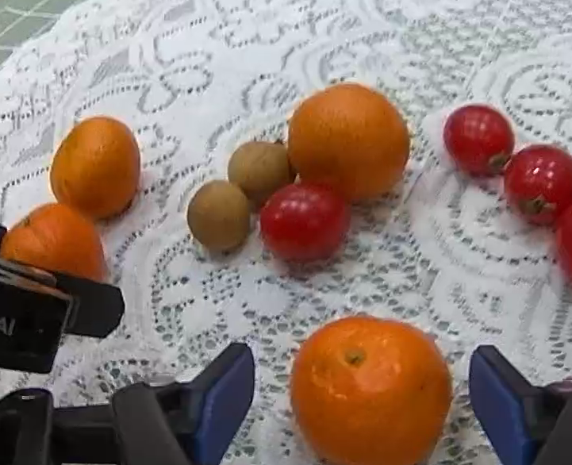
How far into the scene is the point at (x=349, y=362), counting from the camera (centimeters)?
About 15.4 cm.
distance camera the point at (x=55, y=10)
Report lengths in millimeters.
About 447 mm.
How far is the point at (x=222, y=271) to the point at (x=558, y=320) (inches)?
About 5.0 in.
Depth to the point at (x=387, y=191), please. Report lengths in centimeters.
About 22.5 cm.
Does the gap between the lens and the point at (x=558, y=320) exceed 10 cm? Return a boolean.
True
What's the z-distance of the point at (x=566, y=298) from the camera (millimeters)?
About 191 mm.
